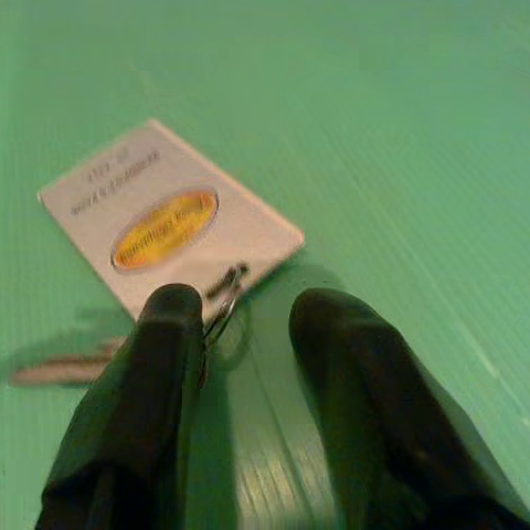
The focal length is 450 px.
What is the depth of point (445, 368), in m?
0.119
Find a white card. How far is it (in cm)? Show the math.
Location: (168, 215)
Endpoints: (99, 275), (226, 175)
Span in the image = √((226 − 99)² + (275 − 175)²) = 162 px
Real span ≈ 5.3 cm
Distance = focal length × real span / span in the image = 450 × 5.3 / 162 = 14.7 cm
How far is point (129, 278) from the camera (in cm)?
13.5
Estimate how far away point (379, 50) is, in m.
0.199
